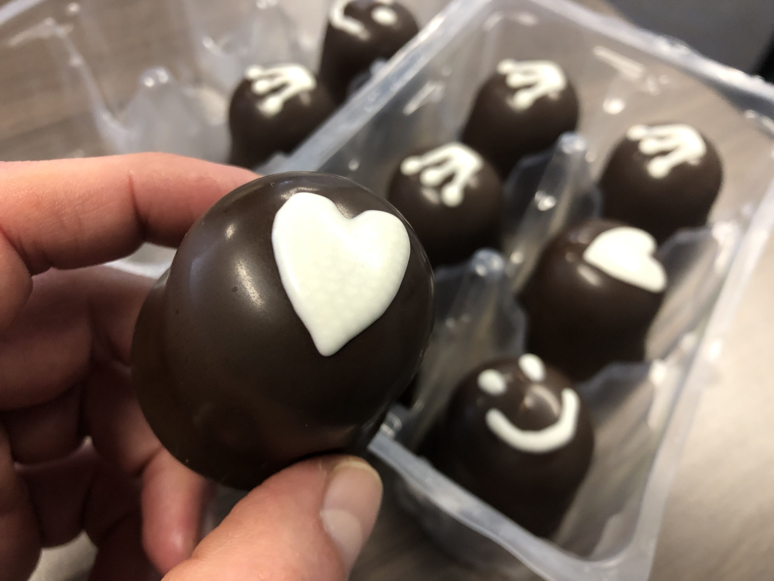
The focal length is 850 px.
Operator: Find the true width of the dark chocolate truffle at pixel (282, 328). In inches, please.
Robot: About 1.3 in
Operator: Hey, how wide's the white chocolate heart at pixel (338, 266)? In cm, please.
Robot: About 1.8 cm
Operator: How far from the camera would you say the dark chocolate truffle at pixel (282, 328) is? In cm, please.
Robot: About 10.2 cm
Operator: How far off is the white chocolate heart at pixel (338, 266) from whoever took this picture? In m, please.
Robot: About 0.105 m
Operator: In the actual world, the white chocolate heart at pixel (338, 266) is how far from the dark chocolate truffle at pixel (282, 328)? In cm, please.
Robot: About 1.0 cm
